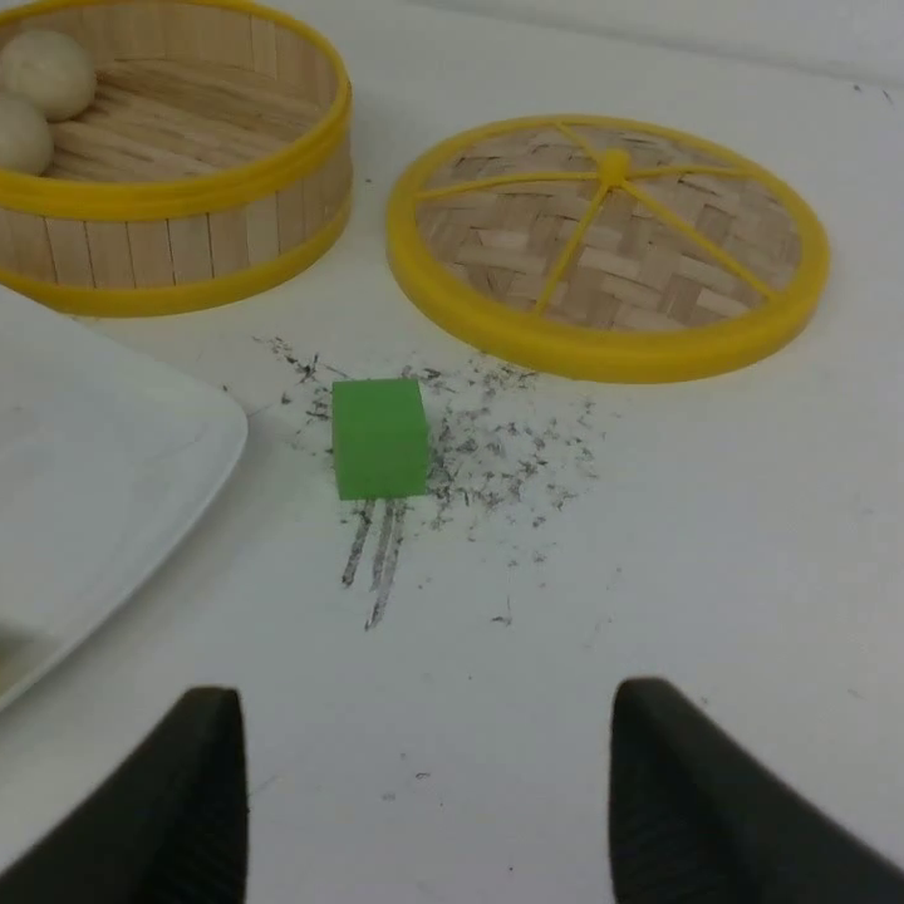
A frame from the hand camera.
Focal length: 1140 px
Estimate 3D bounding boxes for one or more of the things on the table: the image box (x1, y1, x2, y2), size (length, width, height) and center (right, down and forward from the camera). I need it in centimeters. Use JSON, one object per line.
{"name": "green block", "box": [331, 379, 429, 500], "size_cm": [3.6, 3.2, 3.5], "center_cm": [-3.0, -0.3, 45.0]}

